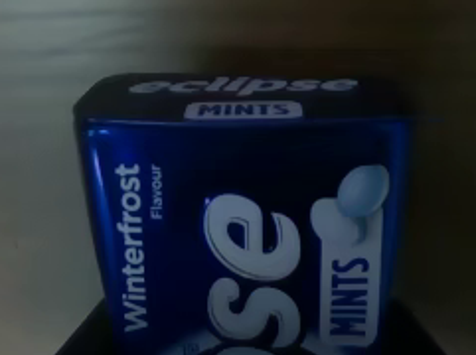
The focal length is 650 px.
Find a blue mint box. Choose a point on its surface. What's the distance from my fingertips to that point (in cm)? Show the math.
Where the fingertips would meet: pixel (269, 303), depth ≈ 9.9 cm
Blue mint box: pixel (241, 235), depth ≈ 6.3 cm
Ahead = object depth - fingertip depth = 6.3 - 9.9 = -3.6 cm
Right of the fingertips ≈ -0.3 cm
Down from the fingertips ≈ -1.8 cm
Distance = √(ahead² + right² + down²) = √((-3.6)² + (-0.3)² + (-1.8)²) = 4.0 cm
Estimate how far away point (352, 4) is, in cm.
8.3
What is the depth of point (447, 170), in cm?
9.0
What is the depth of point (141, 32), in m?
0.08
